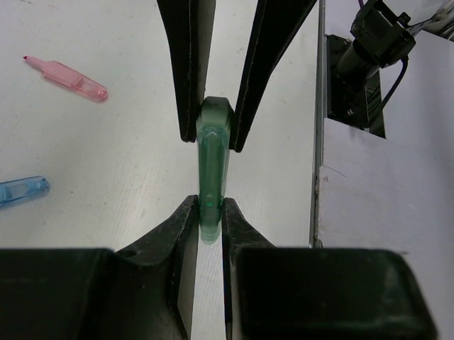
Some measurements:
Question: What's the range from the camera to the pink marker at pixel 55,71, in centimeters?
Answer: 36cm

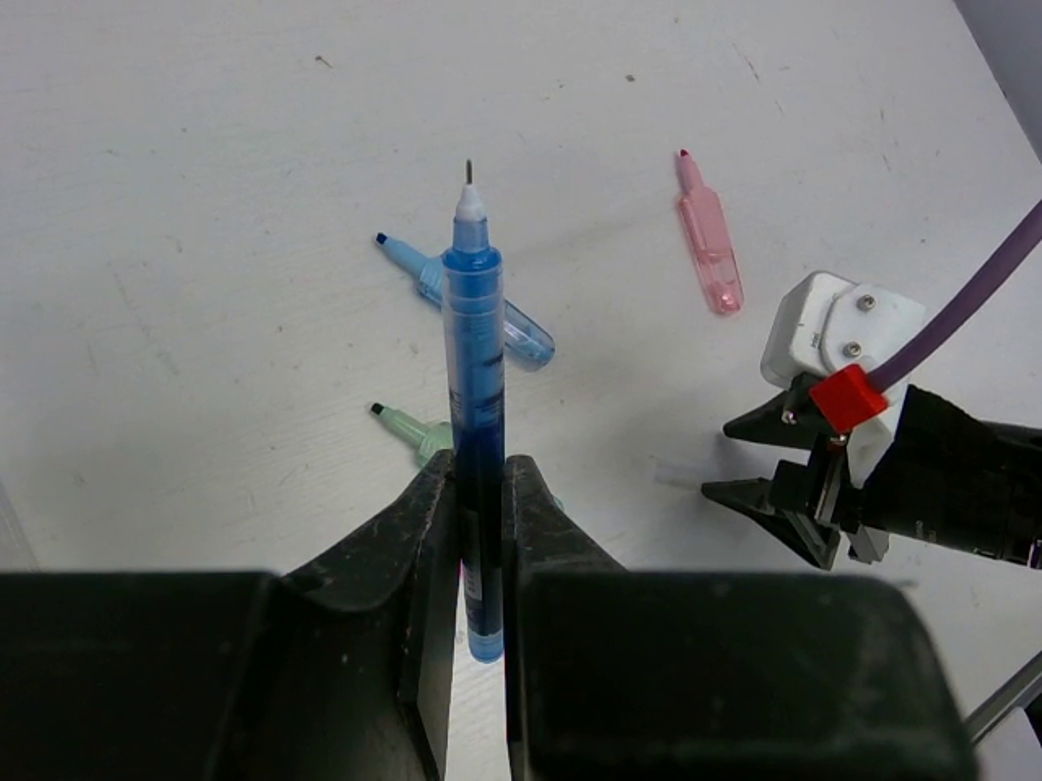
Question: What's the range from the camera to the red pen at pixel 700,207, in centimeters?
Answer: 42cm

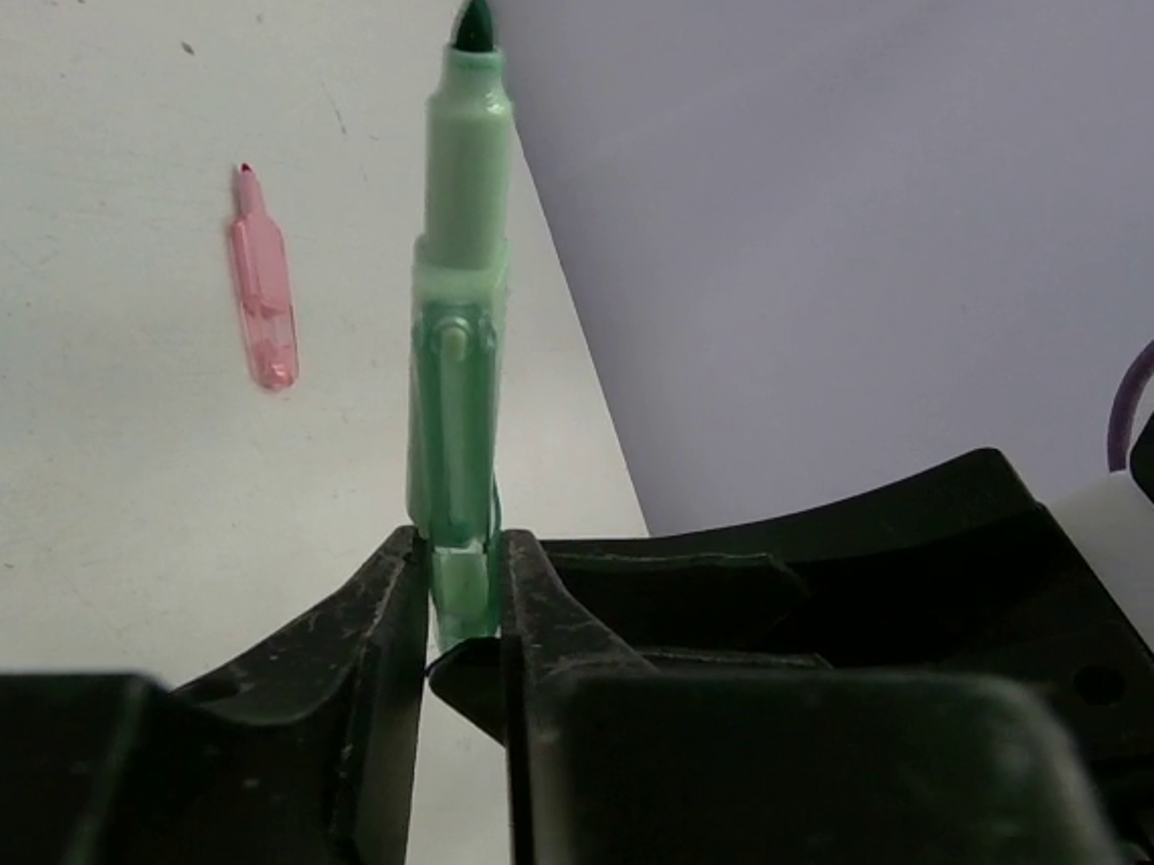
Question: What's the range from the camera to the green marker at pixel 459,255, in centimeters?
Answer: 10cm

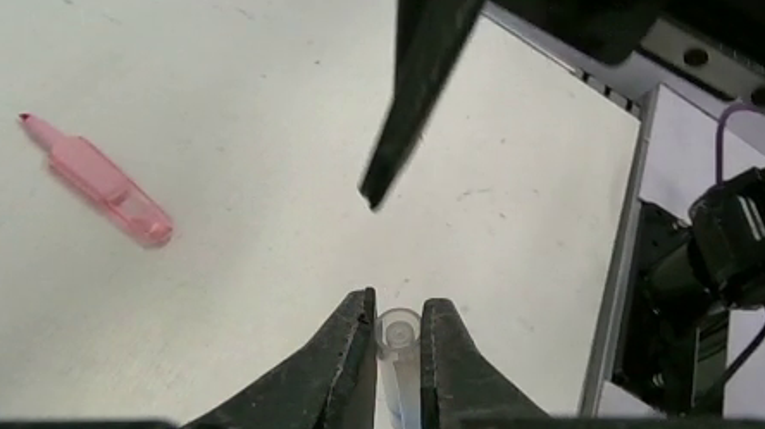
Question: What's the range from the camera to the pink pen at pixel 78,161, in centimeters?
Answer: 41cm

